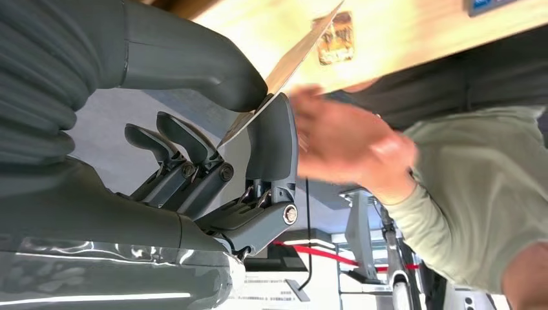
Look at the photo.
> How far off is the spot at (315, 57) from whoever took this picture?
1. 8 in
2. 4 in
3. 15 in
4. 29 in
3
